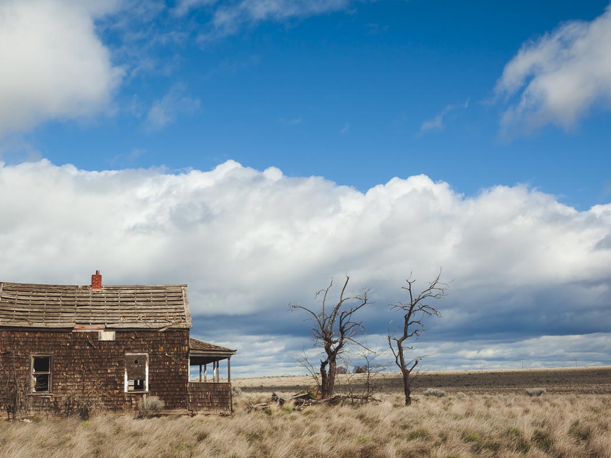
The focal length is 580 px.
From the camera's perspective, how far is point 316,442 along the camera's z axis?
12.7 m

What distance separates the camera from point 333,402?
25.3 metres

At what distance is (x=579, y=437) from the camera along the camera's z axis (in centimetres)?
1485

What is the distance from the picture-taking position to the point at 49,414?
67.7ft

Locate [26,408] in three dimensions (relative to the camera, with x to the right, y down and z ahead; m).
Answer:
(-10.32, 6.67, 20.59)

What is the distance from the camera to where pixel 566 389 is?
1572 inches

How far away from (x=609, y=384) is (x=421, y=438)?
36.0 meters

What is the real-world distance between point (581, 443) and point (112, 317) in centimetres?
1624

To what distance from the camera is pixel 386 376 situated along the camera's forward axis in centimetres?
7072

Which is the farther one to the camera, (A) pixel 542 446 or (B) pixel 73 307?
(B) pixel 73 307

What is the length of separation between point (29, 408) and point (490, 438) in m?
16.0

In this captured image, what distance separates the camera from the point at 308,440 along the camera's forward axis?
513 inches

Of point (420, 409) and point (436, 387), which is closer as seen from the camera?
point (420, 409)

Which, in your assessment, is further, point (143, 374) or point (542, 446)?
point (143, 374)

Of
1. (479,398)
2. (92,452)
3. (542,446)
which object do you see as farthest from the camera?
(479,398)

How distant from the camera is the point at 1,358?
68.1 feet

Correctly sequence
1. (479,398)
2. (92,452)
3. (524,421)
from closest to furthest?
1. (92,452)
2. (524,421)
3. (479,398)

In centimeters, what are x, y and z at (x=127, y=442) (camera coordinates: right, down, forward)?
(-392, 471, 1247)

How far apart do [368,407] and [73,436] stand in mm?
12297

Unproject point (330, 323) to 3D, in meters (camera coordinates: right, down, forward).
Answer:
(1.09, 4.28, 26.55)

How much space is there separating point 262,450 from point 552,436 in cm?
678

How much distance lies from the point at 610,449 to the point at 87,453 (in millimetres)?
10363

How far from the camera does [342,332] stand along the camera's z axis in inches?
1044
